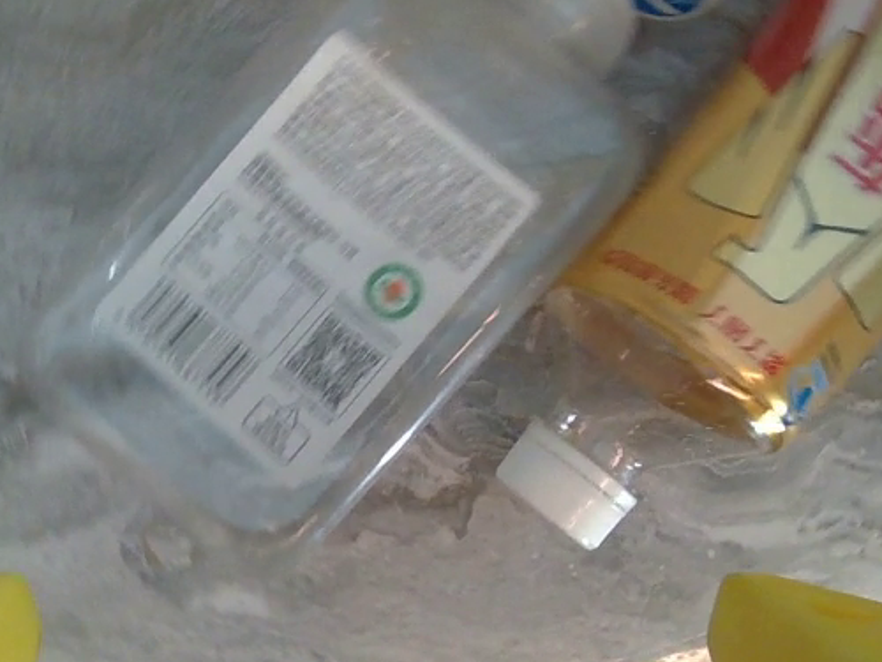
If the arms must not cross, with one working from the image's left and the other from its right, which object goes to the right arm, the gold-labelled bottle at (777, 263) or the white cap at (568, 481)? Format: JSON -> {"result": "the gold-labelled bottle"}
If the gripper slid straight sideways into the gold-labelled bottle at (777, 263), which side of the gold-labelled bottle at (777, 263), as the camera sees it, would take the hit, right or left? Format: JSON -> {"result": "left"}
